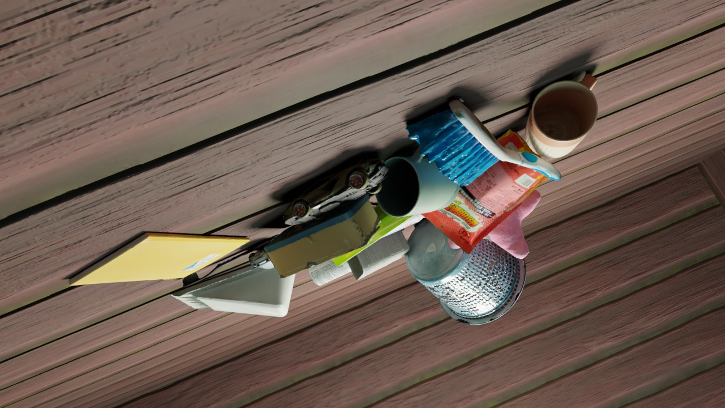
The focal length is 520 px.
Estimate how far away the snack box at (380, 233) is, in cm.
83.9
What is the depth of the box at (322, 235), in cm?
77.2
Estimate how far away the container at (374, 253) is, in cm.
107.8
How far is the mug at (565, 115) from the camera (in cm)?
72.7
